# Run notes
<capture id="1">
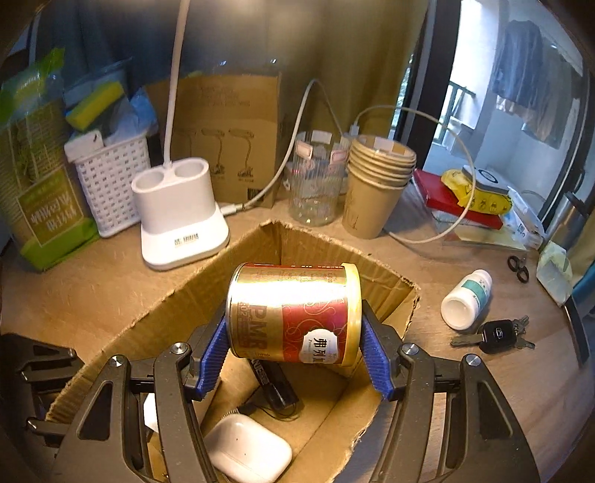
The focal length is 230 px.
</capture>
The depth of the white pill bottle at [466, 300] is 16.6 cm.
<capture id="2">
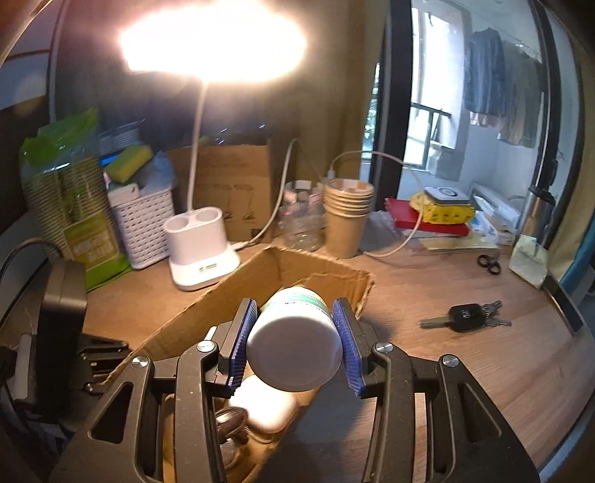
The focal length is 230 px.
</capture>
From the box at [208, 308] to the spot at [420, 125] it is 245.3 cm.
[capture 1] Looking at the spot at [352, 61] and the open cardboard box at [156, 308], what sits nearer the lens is the open cardboard box at [156, 308].
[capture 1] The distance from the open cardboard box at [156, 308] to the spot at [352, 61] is 38.0 cm.
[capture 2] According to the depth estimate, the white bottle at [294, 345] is 8.4 cm from the camera.
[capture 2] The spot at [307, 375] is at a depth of 8.5 cm.
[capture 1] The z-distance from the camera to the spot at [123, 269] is 20.2 cm.
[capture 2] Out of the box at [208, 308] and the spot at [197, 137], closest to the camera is the box at [208, 308].
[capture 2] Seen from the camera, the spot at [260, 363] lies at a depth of 8.5 cm.
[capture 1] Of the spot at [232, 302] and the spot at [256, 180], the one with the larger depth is the spot at [256, 180].
